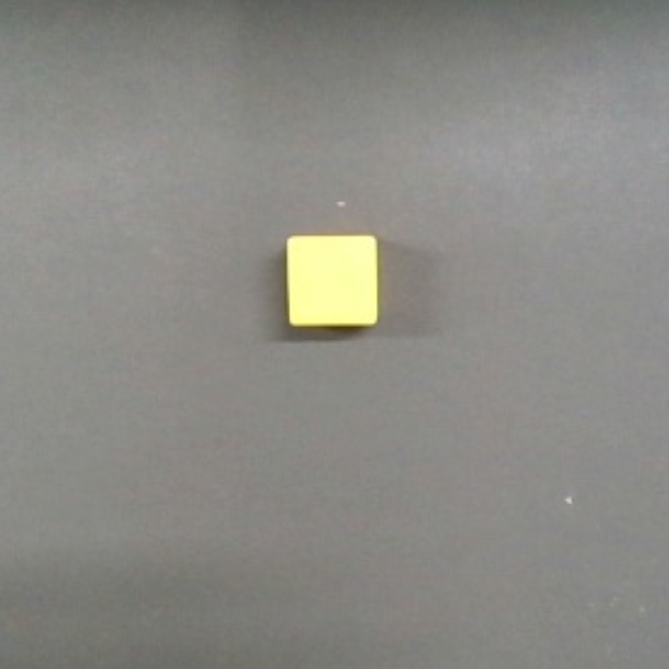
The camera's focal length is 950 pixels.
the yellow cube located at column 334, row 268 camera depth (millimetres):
536
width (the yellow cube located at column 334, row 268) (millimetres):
50
